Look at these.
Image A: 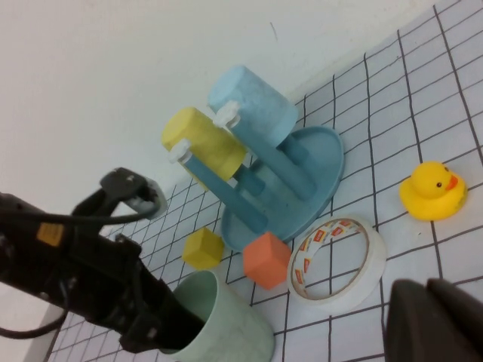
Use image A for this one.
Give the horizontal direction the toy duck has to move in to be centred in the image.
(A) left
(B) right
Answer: A
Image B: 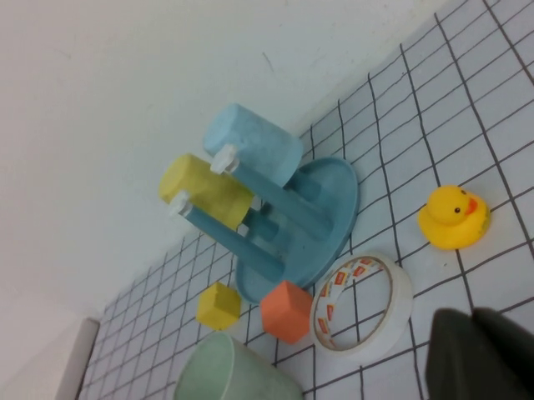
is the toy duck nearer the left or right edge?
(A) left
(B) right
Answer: B
